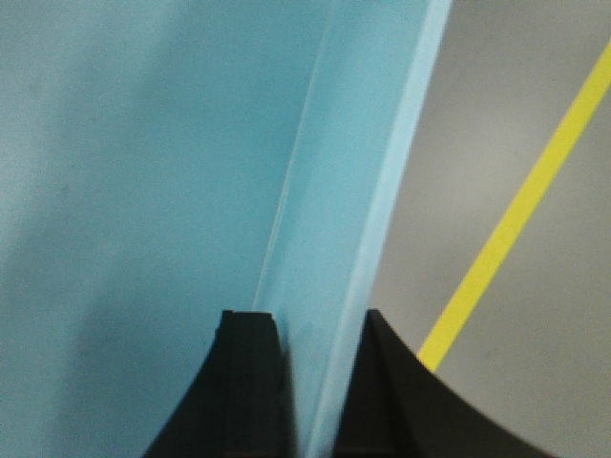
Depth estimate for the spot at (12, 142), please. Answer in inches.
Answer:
I'd estimate 6.9 in.
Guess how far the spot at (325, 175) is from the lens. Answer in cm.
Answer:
I'd estimate 13.3 cm.
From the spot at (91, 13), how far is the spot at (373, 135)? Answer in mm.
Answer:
Roughly 126 mm in a straight line.
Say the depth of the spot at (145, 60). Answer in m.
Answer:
About 0.176 m.
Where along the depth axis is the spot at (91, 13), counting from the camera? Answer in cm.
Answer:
17.0 cm.
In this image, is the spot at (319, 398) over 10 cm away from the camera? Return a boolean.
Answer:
false
